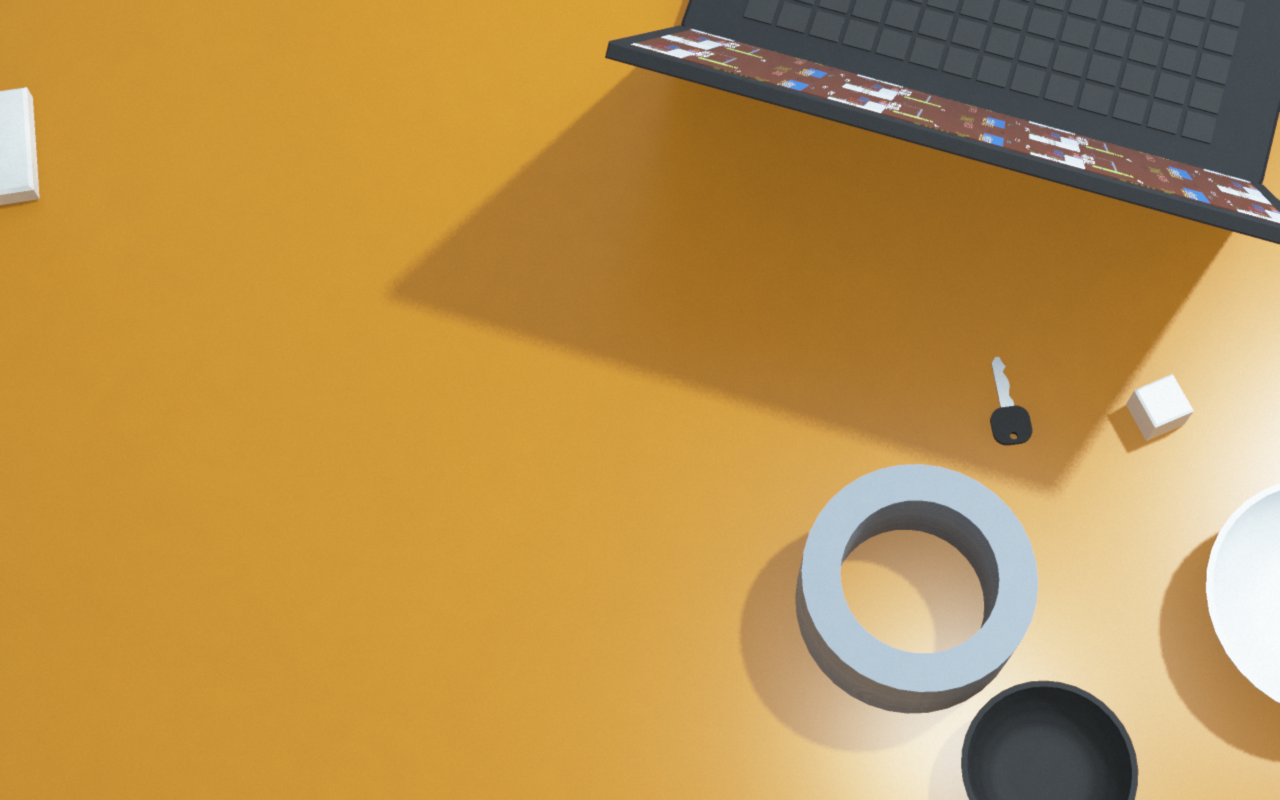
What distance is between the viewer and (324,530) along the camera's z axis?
1.024 m

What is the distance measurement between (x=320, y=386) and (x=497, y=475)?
106 mm

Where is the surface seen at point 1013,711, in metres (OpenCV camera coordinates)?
(0.181, 0.151, 0.976)

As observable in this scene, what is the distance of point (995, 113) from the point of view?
1.075m

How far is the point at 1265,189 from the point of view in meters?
1.051

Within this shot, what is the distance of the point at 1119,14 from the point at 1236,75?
0.072 metres

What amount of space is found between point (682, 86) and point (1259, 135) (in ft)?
1.030

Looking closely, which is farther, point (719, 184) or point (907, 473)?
point (719, 184)

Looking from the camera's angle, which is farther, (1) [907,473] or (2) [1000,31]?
(2) [1000,31]

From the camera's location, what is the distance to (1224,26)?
3.647ft

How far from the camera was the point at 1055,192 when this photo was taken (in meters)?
1.089

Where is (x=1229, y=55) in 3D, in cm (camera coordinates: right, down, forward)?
(32.4, -18.9, 110.5)

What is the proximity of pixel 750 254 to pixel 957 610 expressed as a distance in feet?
0.723

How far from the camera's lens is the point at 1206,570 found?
1012mm

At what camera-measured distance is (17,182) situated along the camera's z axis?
3.542 feet

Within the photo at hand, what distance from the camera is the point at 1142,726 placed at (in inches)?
38.75

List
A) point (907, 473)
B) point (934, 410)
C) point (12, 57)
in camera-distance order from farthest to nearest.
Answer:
point (12, 57)
point (934, 410)
point (907, 473)
